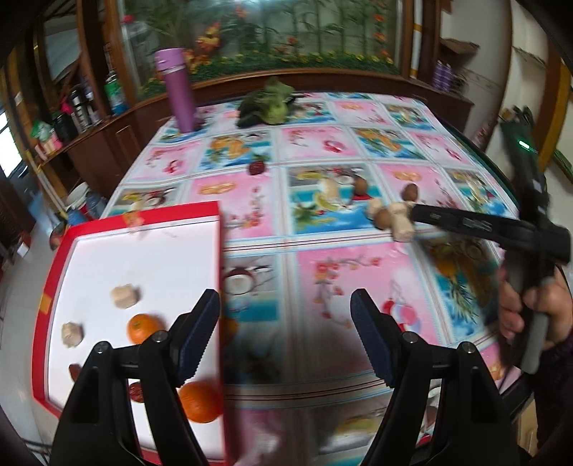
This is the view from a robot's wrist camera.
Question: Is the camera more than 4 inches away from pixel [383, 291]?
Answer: yes

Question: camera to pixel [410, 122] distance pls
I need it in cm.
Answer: about 44.0 centimetres

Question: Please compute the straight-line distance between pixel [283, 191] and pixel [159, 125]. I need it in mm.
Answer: about 1299 millimetres

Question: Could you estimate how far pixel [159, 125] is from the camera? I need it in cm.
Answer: about 110.1 centimetres

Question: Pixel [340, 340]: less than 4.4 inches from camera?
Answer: no

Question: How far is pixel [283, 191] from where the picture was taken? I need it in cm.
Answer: about 28.0 centimetres

